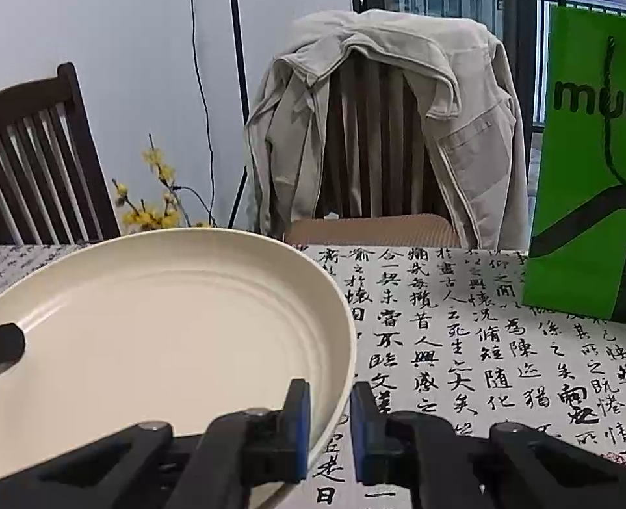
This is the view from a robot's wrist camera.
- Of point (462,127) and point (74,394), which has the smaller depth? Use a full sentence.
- Comparing point (462,127) and point (74,394), the smaller distance from the camera belongs to point (74,394).
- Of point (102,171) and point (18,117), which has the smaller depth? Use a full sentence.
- Comparing point (102,171) and point (18,117), the smaller distance from the camera belongs to point (18,117).
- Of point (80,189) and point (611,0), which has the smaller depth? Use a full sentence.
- Comparing point (80,189) and point (611,0), the smaller distance from the camera belongs to point (80,189).
